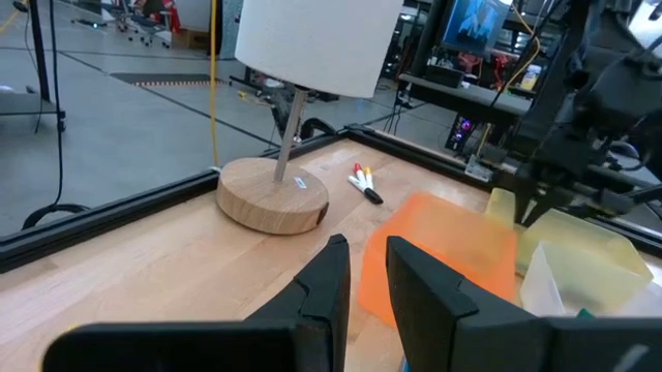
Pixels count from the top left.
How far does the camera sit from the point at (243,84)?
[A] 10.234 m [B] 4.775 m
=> [B]
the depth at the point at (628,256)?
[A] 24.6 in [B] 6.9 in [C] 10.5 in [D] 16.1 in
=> [D]
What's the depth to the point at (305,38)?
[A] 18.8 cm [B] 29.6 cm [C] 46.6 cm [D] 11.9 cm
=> [B]
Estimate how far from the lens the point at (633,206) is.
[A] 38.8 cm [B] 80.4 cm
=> [A]
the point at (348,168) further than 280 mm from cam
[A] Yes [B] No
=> [A]
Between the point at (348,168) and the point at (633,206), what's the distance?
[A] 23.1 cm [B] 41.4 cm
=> [B]
